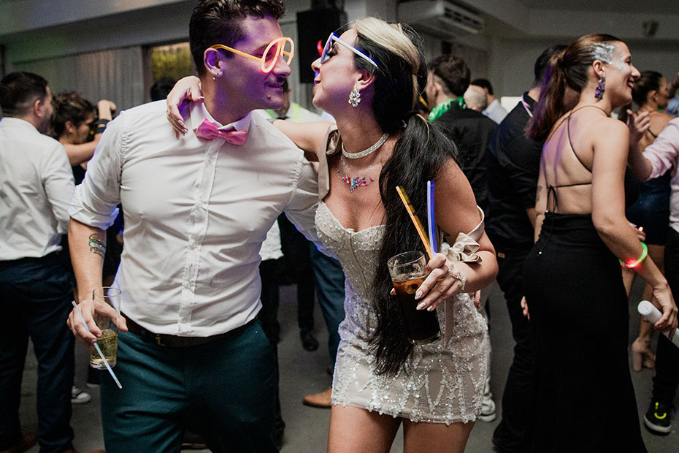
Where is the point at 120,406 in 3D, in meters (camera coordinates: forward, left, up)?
(1.60, 0.58, -0.47)

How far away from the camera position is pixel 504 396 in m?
2.77

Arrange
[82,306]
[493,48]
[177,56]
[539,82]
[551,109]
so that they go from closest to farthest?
[82,306] < [551,109] < [539,82] < [177,56] < [493,48]

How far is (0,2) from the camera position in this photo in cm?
915

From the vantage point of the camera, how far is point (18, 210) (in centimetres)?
288

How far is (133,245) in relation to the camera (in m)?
1.68

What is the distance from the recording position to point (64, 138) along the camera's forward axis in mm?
4087

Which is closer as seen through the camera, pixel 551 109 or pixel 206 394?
pixel 206 394

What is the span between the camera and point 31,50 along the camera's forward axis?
986 cm

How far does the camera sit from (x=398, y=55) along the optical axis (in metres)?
1.64

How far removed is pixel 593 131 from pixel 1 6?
9.78 metres

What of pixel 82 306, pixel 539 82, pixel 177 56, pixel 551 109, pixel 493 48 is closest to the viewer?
pixel 82 306

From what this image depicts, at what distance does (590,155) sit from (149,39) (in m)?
7.80

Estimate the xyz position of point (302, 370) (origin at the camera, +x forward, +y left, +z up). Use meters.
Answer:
(4.09, 0.25, -0.97)

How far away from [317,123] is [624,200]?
1.09m

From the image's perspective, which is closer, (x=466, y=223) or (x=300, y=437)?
(x=466, y=223)

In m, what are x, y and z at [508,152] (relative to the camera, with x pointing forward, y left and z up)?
(2.85, -0.80, 0.35)

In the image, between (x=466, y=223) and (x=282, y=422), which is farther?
(x=282, y=422)

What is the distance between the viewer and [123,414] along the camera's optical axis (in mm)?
1587

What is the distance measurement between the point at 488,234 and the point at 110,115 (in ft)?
10.2

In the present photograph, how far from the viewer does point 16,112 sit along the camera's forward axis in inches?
117

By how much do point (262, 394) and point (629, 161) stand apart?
5.69ft

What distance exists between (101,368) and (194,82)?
32.7 inches
